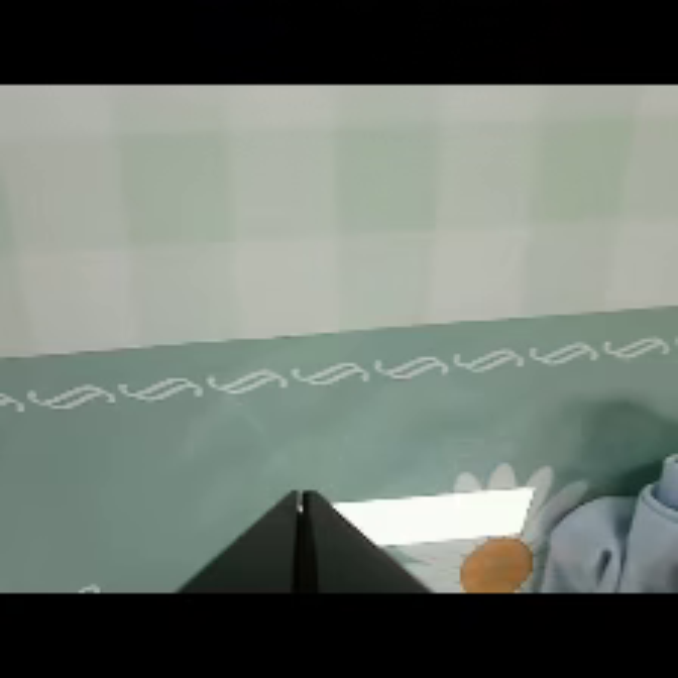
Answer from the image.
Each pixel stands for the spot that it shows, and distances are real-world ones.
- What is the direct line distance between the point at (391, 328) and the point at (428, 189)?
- 6.1 cm.
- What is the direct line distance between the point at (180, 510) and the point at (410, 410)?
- 11.8 cm.
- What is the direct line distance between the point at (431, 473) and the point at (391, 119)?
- 16.6 cm.
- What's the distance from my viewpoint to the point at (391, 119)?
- 27.4 cm.
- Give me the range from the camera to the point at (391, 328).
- 30.8 cm.
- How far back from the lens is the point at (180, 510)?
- 32.5 cm.
